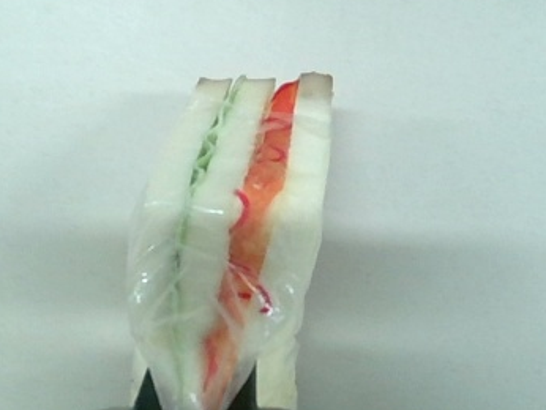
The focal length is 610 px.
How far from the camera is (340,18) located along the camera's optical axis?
0.796 feet

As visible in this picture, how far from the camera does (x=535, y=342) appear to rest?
269 mm

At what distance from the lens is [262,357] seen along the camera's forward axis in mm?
144

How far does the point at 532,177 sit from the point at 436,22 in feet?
0.252

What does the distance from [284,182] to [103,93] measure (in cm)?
11.0

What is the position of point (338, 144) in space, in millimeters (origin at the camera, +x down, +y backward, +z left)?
(-25, -248, -26)

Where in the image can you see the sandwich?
(240, 226)

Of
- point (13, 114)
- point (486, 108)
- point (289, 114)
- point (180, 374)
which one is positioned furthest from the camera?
point (486, 108)

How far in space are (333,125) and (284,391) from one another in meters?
0.122

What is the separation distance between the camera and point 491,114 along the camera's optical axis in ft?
0.839

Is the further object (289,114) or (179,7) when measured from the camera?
(179,7)

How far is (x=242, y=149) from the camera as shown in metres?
0.162

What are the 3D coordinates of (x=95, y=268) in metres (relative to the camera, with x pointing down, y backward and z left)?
(0.025, -0.240, 0.070)

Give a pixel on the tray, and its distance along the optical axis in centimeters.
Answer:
[531, 117], 25.8 centimeters

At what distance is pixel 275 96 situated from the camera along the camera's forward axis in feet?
0.594

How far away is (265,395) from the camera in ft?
0.482

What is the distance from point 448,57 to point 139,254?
6.54 inches

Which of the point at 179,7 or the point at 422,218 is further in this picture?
the point at 422,218

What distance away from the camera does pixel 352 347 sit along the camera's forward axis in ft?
0.847
